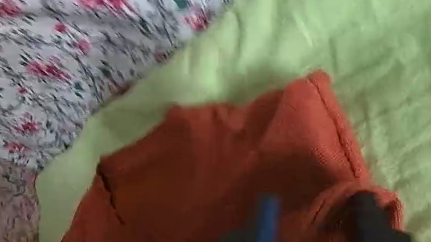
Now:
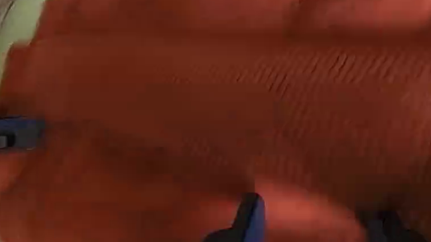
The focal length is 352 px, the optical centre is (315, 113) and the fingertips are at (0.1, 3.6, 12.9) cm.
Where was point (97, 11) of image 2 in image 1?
[100, 238]
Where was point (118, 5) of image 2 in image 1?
[110, 232]
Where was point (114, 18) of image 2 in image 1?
out of view
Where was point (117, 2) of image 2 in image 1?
[108, 229]
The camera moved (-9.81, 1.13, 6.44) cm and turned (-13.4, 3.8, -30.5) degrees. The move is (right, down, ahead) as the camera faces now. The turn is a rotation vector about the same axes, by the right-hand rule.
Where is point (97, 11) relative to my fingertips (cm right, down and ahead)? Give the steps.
Match in image 1: (100, 238)
Lens distortion: too large to triangulate
Estimated depth ≈ 23.9 cm
Right of the camera ≈ -17.9 cm
Down from the camera ≈ -8.4 cm
Offset = (right, down, depth) − fingertips = (-17.9, -8.4, 23.9) − (0.1, 3.6, 12.9) = (-18.0, -12.0, 11.0) cm
Is that point where the fingertips would close? no
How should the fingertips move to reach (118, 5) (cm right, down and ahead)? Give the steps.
Match in image 1: (110, 232)
Lens distortion: too large to triangulate
Estimated depth ≈ 22.7 cm
Right of the camera ≈ -14.9 cm
Down from the camera ≈ -8.1 cm
Offset = (right, down, depth) − fingertips = (-14.9, -8.1, 22.7) − (0.1, 3.6, 12.9) = (-15.0, -11.7, 9.8) cm
Is that point where the fingertips would close? no
